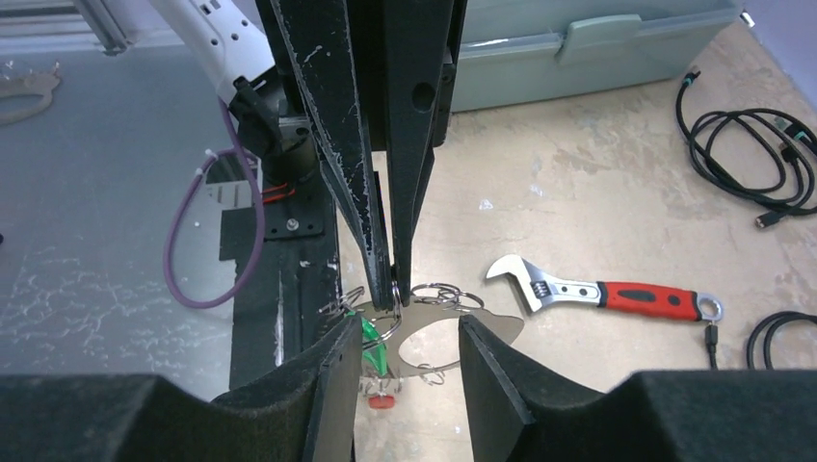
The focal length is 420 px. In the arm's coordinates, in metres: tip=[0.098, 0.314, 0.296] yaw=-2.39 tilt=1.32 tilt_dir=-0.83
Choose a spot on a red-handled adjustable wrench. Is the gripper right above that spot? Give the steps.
Red-handled adjustable wrench: pixel (631, 297)
Spot straight below the gripper: (404, 407)
Offset right in the picture ~ 0.240 m
Offset up in the picture ~ 0.106 m
Picture right, in the arm's axes = (cos(yaw), sin(yaw)) = (cos(-2.39), sin(-2.39)) = (-0.731, -0.683)
Picture up, in the arm's axes = (-sin(yaw), cos(yaw)) = (0.683, -0.731)
Move = offset right * picture right + offset up * picture up = 0.240 * (-0.731, -0.683) + 0.106 * (0.683, -0.731) = (-0.103, -0.241) m
Target = tip + move = (0.098, 0.314) + (-0.103, -0.241) = (-0.005, 0.073) m
Length of the move = sqrt((-0.103)**2 + (-0.241)**2) = 0.262 m
Lined up (within 0.02 m)? 0.262 >= 0.02, so no
